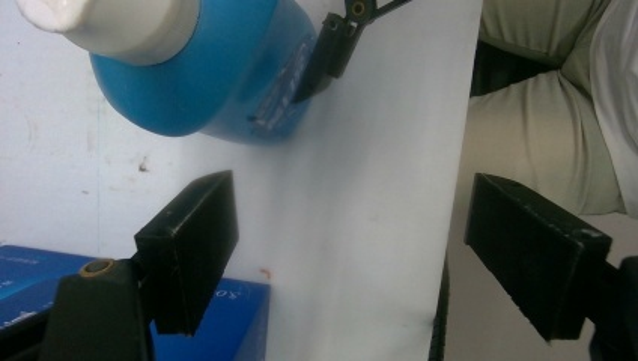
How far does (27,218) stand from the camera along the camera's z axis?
0.941ft

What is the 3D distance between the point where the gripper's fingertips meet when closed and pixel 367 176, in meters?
0.151

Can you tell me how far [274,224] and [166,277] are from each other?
20.2 centimetres

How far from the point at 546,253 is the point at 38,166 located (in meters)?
0.361

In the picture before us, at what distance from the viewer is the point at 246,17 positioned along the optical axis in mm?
101

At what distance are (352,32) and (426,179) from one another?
5.94 inches

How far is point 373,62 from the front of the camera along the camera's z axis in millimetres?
250

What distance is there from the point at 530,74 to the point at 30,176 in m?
0.591

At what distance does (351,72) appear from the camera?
0.828 feet

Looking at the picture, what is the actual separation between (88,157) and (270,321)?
0.688ft

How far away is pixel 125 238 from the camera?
28.2 centimetres

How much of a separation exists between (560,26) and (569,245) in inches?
16.76

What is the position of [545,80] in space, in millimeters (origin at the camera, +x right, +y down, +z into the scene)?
(274, -122, 392)

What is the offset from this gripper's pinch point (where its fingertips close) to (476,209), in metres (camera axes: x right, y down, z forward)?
(0.036, 0.001, -0.019)

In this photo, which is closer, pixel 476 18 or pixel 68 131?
pixel 476 18

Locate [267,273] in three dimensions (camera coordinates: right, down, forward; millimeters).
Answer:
(-44, 78, 277)

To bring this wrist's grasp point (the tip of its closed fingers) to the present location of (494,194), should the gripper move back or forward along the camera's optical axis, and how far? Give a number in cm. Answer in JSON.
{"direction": "back", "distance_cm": 2.7}

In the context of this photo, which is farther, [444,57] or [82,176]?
[82,176]

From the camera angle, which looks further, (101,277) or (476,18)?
(476,18)

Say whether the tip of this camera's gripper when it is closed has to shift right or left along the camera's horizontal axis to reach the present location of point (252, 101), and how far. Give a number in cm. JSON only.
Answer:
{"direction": "left", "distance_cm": 3.8}

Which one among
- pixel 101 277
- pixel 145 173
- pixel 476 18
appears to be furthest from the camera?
pixel 145 173

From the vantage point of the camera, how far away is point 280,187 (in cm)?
26.7

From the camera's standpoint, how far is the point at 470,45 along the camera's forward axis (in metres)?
0.244

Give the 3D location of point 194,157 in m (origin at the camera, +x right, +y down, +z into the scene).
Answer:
(-0.103, -0.020, 0.269)

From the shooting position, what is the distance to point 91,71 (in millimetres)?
267

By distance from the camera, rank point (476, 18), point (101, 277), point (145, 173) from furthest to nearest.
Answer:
1. point (145, 173)
2. point (476, 18)
3. point (101, 277)

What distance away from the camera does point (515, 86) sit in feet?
1.324
